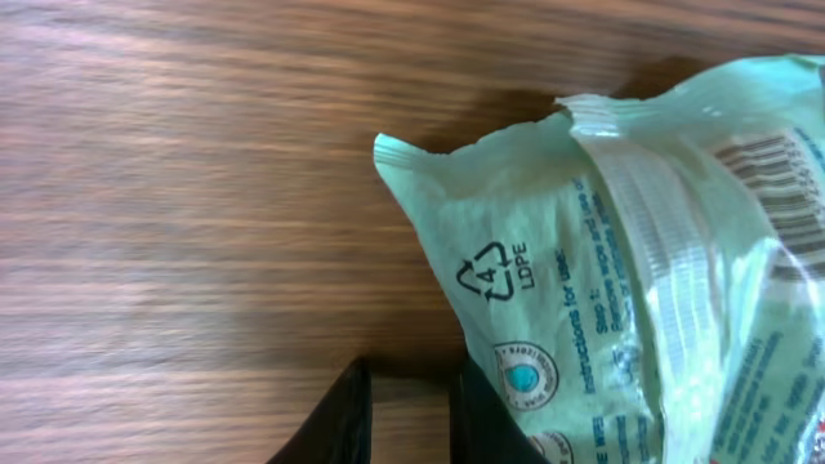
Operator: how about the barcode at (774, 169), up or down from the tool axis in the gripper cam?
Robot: up
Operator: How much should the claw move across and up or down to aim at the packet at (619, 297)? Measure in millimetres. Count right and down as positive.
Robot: +36, -32
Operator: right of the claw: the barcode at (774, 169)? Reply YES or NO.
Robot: YES
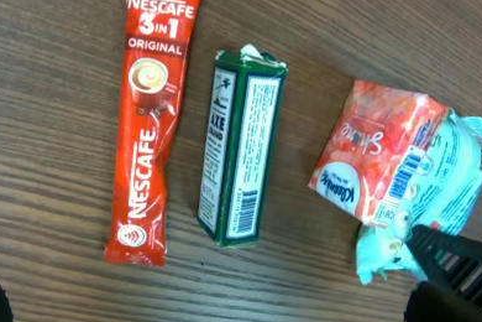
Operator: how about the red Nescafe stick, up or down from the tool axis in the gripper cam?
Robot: up
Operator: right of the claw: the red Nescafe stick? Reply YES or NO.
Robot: NO
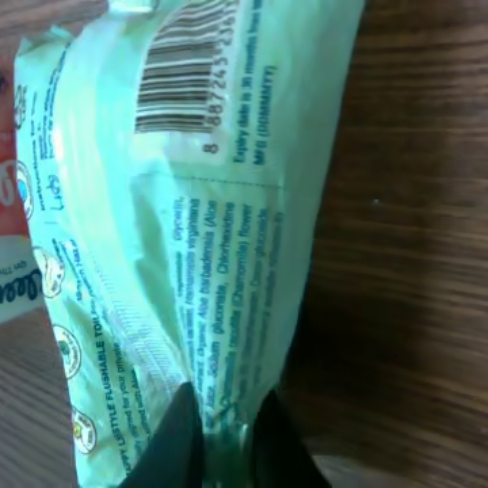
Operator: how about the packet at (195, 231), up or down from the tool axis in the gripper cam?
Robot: up
